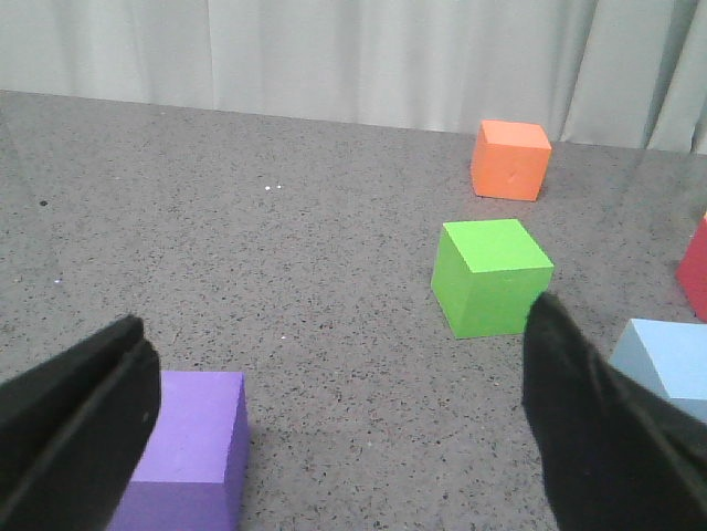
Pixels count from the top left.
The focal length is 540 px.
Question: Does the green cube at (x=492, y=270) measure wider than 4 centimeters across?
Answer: yes

